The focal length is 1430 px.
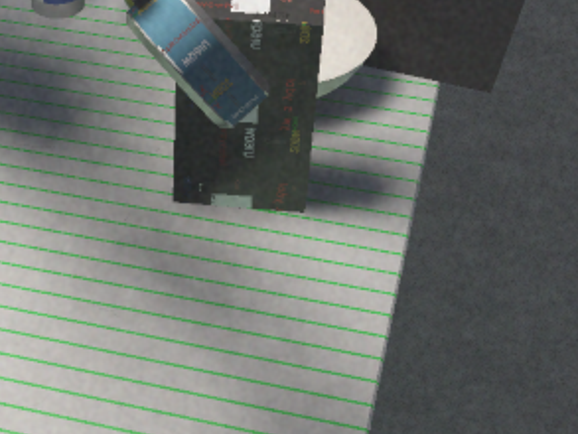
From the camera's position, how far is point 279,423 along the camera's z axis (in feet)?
3.038

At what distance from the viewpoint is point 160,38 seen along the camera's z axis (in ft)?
2.422

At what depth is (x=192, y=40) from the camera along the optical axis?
2.413ft

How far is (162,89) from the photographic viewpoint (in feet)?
3.897

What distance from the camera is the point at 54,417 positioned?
2.998ft
